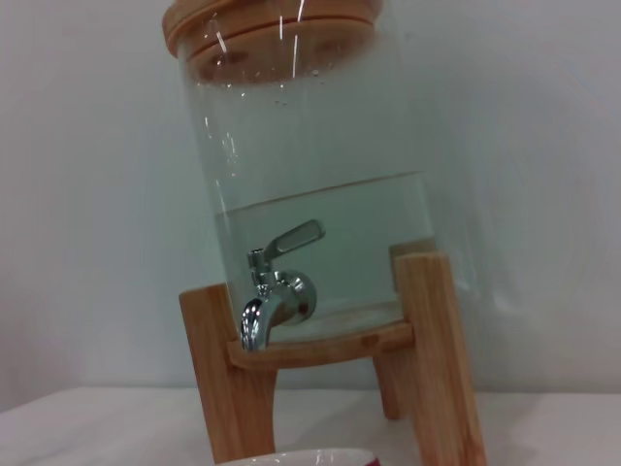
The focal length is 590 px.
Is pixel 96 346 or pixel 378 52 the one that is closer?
pixel 378 52

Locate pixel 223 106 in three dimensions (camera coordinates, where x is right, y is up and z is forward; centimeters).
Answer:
(-6.0, 8.2, 37.4)

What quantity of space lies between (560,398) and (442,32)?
0.303 meters

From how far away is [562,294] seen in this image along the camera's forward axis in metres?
0.461

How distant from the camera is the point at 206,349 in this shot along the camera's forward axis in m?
0.407

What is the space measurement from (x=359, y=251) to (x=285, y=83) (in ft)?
0.378

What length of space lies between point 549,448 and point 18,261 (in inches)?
31.09

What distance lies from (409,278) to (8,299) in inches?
31.39

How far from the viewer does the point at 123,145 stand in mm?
709

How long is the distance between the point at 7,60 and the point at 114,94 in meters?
0.225

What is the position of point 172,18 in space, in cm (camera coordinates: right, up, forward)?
(-9.1, 13.6, 37.2)

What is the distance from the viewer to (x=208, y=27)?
0.357 metres

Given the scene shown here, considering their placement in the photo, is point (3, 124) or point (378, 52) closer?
point (378, 52)

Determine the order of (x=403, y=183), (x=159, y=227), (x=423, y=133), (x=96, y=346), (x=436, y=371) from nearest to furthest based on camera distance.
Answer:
(x=436, y=371)
(x=403, y=183)
(x=423, y=133)
(x=159, y=227)
(x=96, y=346)

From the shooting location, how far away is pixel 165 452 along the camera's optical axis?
0.516 meters

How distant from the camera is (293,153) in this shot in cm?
36.8

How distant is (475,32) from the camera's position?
457 millimetres

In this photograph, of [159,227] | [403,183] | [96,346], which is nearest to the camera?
[403,183]

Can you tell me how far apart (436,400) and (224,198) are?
18.1cm

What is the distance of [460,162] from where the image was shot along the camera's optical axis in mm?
484

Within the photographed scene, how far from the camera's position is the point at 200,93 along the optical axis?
1.254ft

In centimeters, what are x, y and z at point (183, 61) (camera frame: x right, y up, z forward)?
(-8.7, 11.3, 38.6)

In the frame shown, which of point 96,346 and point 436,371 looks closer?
point 436,371
